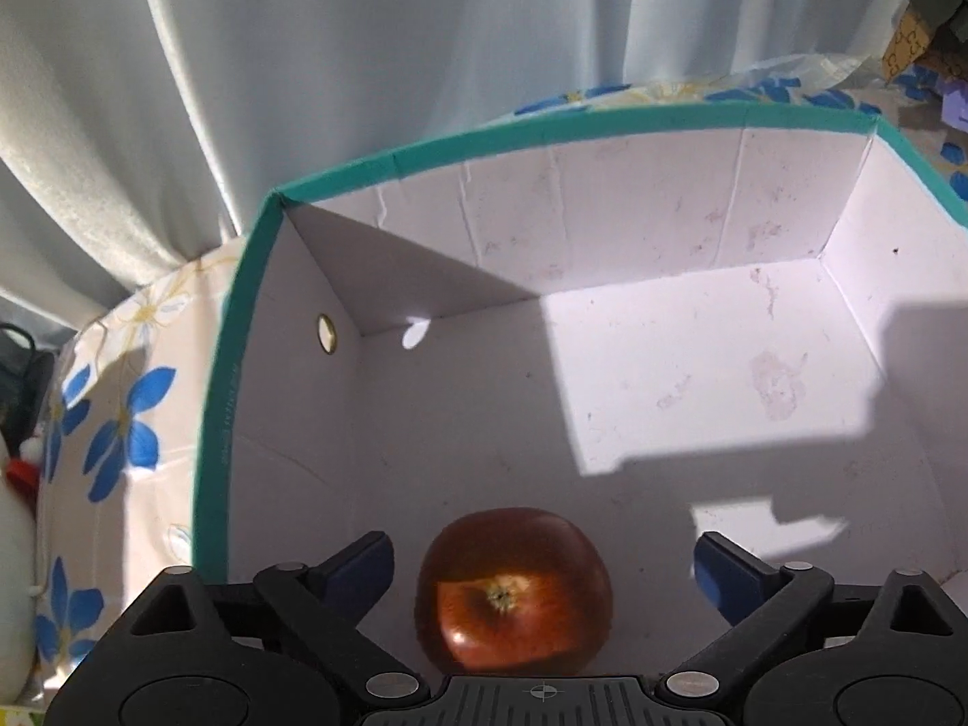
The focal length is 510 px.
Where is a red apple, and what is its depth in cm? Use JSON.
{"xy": [515, 593], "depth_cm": 14.8}
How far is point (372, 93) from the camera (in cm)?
30.3
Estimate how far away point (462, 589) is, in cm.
15.1
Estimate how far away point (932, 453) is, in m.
0.202
